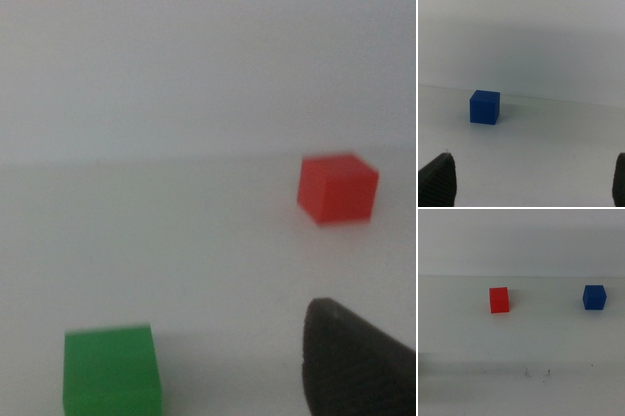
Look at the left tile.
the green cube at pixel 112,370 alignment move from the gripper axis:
Left 0.5 in and down 4.2 in
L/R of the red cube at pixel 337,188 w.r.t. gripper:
Right
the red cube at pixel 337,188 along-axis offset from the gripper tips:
13.3 in
